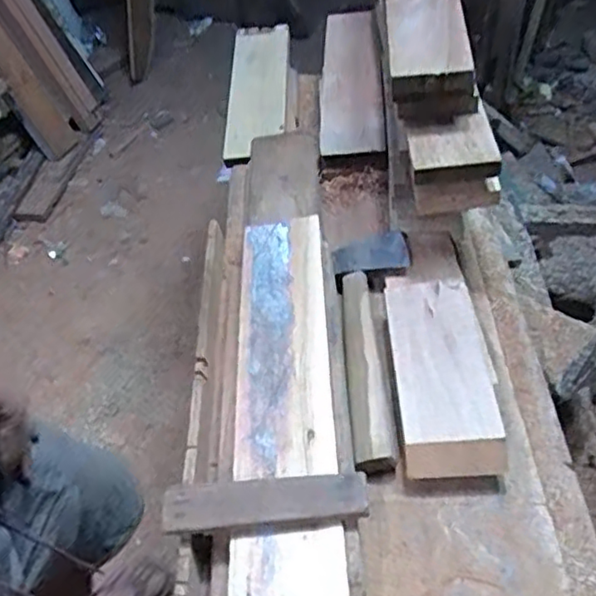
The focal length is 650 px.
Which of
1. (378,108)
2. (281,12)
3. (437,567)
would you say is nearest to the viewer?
(437,567)

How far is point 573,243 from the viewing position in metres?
1.443

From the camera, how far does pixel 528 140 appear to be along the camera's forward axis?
2.123m

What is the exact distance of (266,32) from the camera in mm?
1330

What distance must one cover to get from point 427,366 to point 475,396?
67mm

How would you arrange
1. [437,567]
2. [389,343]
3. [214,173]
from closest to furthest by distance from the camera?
1. [437,567]
2. [389,343]
3. [214,173]

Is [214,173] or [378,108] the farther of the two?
[214,173]

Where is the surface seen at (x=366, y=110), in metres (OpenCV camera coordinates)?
(0.121, -0.330, 1.142)

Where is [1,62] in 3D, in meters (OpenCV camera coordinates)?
(-0.975, -0.773, 2.122)

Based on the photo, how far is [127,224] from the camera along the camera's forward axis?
2.066m

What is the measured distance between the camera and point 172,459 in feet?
4.790

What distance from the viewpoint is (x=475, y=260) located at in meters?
0.959

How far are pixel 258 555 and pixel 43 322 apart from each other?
1.480m

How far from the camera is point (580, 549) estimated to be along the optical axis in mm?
666

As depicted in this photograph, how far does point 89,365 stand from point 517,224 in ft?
3.747

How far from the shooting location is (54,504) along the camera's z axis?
0.692 meters

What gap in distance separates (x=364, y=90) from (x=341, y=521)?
834 mm

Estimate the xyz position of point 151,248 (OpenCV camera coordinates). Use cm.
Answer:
(-44.5, -14.9, 197.2)

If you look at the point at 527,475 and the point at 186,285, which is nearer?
the point at 527,475

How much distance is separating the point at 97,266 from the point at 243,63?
0.909 metres

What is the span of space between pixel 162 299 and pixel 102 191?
0.598m

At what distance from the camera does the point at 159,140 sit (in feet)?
7.804

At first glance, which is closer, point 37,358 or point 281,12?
point 37,358
